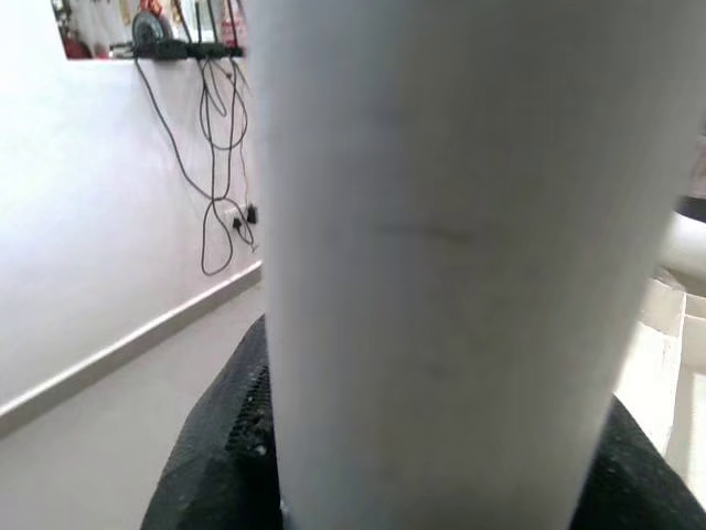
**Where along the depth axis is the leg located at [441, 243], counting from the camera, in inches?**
approximately 2.0 inches

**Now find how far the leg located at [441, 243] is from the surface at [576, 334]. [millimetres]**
approximately 22 millimetres

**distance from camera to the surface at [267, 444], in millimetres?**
approximately 65 millimetres

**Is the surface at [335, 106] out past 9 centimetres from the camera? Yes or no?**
no

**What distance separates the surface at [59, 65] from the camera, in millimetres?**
approximately 938 millimetres

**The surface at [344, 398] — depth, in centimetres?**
approximately 5.9 centimetres

